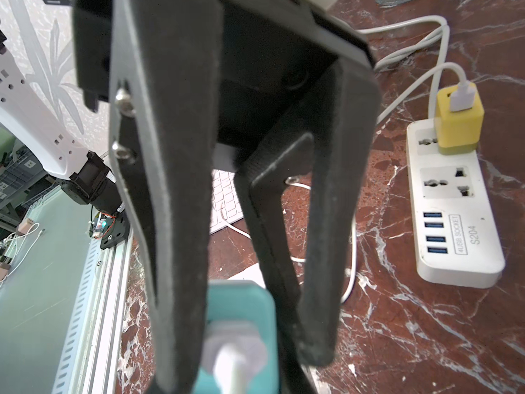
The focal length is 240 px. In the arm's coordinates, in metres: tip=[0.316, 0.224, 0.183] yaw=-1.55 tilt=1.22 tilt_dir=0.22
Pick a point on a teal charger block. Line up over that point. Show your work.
Teal charger block: pixel (239, 300)
Going straight down, the gripper lands at: (323, 377)
Error right in the picture ≈ 0.020 m, ignoring height (the point only appears left of the landing spot because of the viewpoint)
Error up in the picture ≈ -0.001 m
Picture right, in the arm's axes = (cos(yaw), sin(yaw)) = (cos(-1.55), sin(-1.55)) = (0.021, -1.000)
Picture up, in the arm's axes = (-sin(yaw), cos(yaw)) = (1.000, 0.021)
Move = error right × picture right + error up × picture up = 0.020 × (0.021, -1.000) + (-0.001) × (1.000, 0.021) = (-0.001, -0.020) m
Target = tip + move = (0.316, 0.224) + (-0.001, -0.020) = (0.315, 0.204) m
Distance to move = √((-0.001)² + (-0.020)²) = 0.02002 m
Already lined up (within 0.02 m)? 0.02002 ≥ 0.02, so no
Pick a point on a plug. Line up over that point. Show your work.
Plug: pixel (459, 113)
Going straight down, the gripper lands at: (323, 377)
Error right in the picture ≈ 0.166 m
Error up in the picture ≈ 0.157 m
Picture right, in the arm's axes = (cos(yaw), sin(yaw)) = (cos(-1.55), sin(-1.55)) = (0.021, -1.000)
Picture up, in the arm's axes = (-sin(yaw), cos(yaw)) = (1.000, 0.021)
Move = error right × picture right + error up × picture up = 0.166 × (0.021, -1.000) + 0.157 × (1.000, 0.021) = (0.160, -0.163) m
Target = tip + move = (0.316, 0.224) + (0.160, -0.163) = (0.476, 0.061) m
Distance to move = √(0.160² + (-0.163)²) = 0.228 m
Already lined up (within 0.02 m)? 0.228 ≥ 0.02, so no
